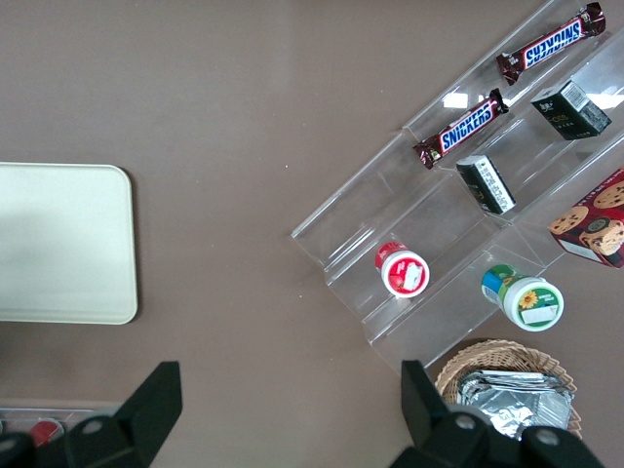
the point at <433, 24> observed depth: 55.6 cm
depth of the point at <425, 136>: 57.3 cm
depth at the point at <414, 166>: 58.7 cm
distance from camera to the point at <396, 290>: 41.1 cm
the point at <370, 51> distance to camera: 56.3 cm
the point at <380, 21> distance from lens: 55.7 cm
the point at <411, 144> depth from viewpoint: 57.8 cm
